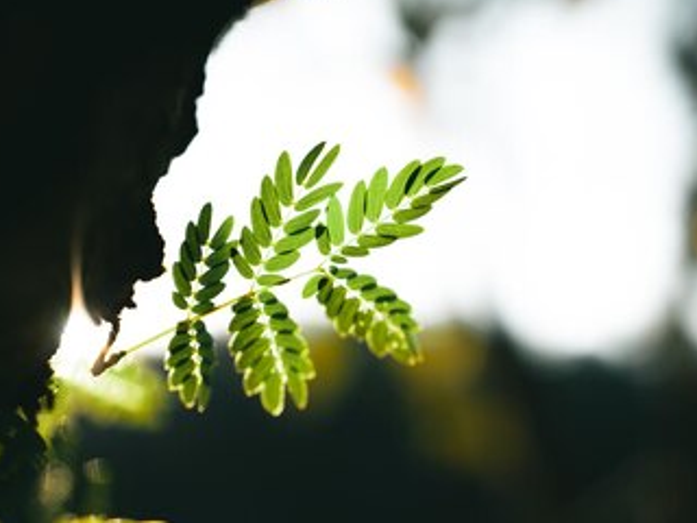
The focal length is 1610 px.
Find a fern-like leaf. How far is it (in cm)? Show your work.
Position in the image: (271, 351)
Edges: (249, 297), (297, 408)
Apparent size = sqrt((297 - 249)**2 + (408 - 297)**2) = 121 px
Real size ~ 3.0 cm
Distance = focal length * real size / apparent size = 1610 * 3.0 / 121 = 39.9 cm
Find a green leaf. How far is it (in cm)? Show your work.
Position in the image: (190, 365)
Edges: (190, 321), (190, 408)
Apparent size = 408 - 321 = 87 px
Real size ~ 2.2 cm
Distance = focal length * real size / apparent size = 1610 * 2.2 / 87 = 40.7 cm
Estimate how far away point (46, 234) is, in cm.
32.2
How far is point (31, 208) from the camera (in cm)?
31.9
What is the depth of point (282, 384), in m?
0.408
